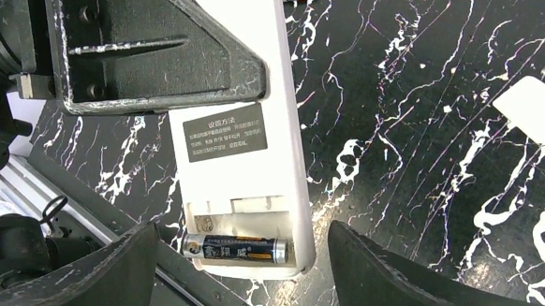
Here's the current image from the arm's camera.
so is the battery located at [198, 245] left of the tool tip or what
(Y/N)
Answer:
Y
